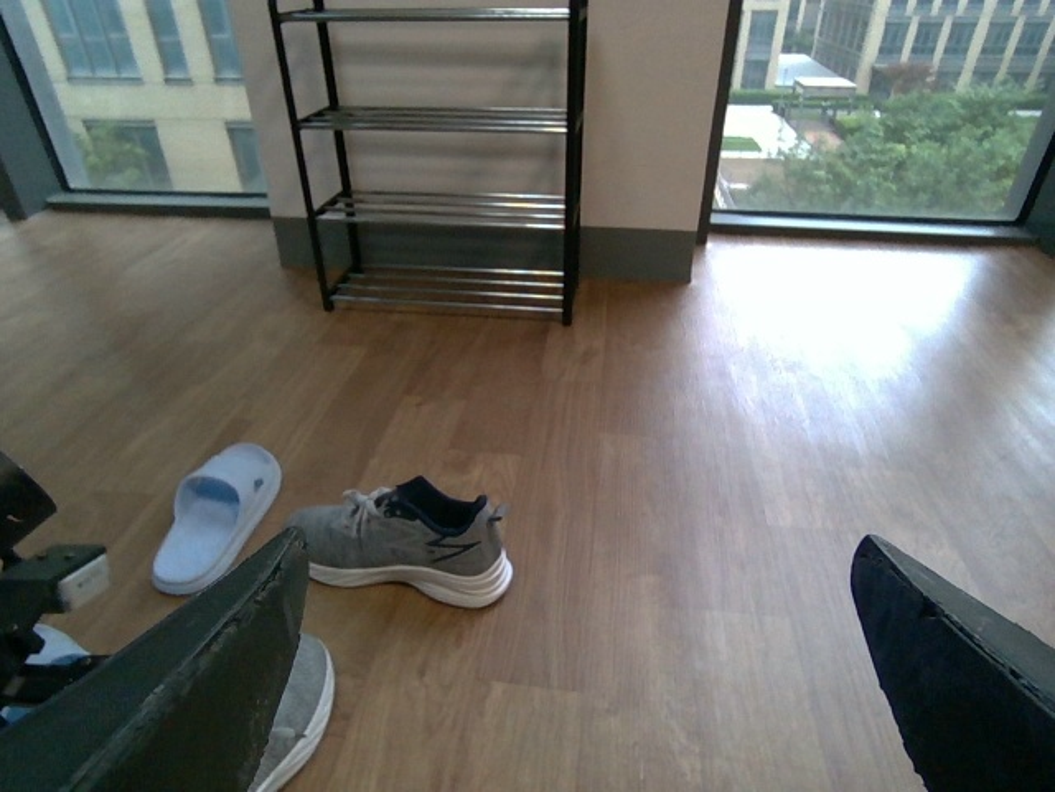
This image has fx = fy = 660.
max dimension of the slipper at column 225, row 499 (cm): 21
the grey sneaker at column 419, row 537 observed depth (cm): 68
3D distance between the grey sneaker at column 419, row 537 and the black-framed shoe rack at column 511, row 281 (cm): 86
